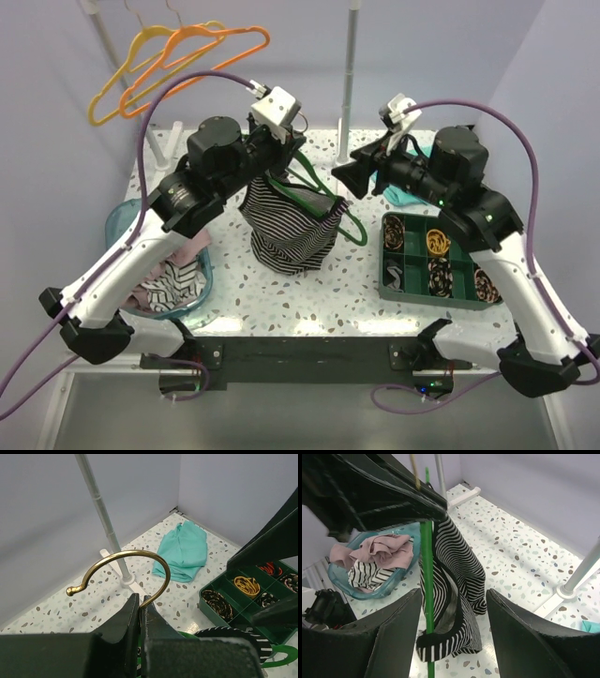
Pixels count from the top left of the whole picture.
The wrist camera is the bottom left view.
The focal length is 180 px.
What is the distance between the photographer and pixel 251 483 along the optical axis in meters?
0.616

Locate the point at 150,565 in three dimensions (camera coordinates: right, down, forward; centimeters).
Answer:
(-0.7, -0.7, 71.9)

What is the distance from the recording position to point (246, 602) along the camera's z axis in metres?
0.548

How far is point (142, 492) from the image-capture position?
73.2cm

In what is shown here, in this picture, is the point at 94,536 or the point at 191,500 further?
the point at 191,500

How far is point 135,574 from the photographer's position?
0.697m

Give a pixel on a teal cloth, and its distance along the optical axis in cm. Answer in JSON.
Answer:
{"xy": [183, 550], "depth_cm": 73.3}

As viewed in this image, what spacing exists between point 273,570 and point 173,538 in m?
0.386

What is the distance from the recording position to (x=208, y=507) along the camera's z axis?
2.655 feet

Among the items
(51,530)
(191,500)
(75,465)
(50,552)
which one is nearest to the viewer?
(75,465)

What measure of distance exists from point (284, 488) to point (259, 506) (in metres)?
0.093

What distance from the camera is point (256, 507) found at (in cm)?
64.5

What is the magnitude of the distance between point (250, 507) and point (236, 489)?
0.082 m

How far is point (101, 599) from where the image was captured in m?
0.641

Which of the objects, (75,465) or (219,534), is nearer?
(75,465)

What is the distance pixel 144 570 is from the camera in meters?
0.706

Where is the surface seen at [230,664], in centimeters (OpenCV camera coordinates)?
(1.3, 1.6, 3.0)

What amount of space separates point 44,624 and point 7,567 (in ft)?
0.697
